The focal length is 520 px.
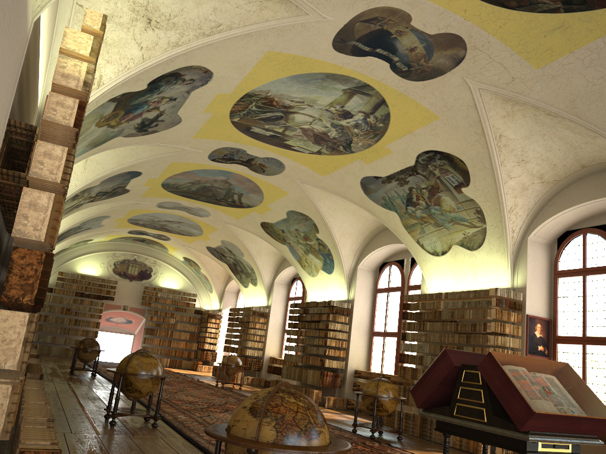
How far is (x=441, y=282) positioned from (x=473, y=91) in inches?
263

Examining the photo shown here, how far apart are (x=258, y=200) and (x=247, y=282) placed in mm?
9716

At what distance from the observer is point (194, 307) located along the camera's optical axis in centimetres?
3505

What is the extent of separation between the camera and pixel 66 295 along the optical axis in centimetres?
3164

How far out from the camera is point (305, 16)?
886 centimetres

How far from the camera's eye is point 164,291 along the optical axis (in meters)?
33.5

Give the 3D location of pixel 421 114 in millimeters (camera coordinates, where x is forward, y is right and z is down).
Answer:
(11820, 2660, -2776)

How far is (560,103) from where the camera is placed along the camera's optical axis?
389 inches

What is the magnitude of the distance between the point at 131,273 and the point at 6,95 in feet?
101

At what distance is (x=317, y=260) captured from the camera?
21440mm

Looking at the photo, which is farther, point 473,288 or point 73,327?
point 73,327

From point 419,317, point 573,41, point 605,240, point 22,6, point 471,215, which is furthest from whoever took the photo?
point 419,317

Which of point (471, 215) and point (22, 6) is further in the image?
point (471, 215)

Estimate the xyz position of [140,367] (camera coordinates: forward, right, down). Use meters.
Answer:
(10.09, -3.13, 2.50)

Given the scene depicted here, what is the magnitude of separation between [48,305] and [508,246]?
2653cm

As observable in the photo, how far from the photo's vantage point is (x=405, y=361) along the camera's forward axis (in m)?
15.0

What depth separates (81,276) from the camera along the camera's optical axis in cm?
3140

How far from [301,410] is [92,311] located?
30.0 m

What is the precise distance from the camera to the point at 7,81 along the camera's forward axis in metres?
3.91

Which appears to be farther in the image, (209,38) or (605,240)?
(605,240)

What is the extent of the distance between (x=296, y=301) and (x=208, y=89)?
16.5 meters

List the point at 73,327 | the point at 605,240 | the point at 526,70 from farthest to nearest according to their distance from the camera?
the point at 73,327 → the point at 605,240 → the point at 526,70

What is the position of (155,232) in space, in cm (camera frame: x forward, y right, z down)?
(2976, -838, -28)
